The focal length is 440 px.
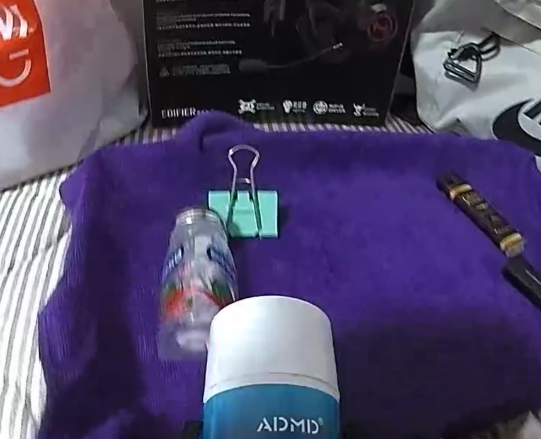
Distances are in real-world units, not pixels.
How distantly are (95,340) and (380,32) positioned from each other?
310 mm

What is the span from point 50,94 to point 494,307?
1.024 ft

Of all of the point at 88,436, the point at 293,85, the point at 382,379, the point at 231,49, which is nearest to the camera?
the point at 88,436

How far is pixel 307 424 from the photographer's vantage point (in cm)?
8.8

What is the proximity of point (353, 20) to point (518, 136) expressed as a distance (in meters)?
0.164

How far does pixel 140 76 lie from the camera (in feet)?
1.157

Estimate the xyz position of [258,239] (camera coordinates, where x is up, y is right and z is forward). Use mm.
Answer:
(-12, -7, 262)

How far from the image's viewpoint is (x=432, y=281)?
24.9 cm

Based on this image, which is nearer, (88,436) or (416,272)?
(88,436)

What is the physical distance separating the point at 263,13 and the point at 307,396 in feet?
0.977

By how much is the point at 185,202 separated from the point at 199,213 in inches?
1.98

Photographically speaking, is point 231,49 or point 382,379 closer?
point 382,379

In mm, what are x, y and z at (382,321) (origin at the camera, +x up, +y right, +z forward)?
(-53, 60, 224)

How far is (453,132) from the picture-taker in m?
0.376

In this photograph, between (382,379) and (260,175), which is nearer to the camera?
(382,379)

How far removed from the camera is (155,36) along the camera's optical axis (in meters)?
0.310

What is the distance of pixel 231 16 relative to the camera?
12.20 inches

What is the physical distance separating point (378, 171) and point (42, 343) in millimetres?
248

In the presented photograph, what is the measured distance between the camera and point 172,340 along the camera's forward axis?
18.5 centimetres

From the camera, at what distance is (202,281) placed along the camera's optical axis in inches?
7.52

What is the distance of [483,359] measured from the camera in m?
0.210

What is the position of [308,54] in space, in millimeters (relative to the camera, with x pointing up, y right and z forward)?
(137, 30, 341)

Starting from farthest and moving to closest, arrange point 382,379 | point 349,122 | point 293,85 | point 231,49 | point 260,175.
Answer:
point 349,122 > point 293,85 > point 231,49 > point 260,175 > point 382,379
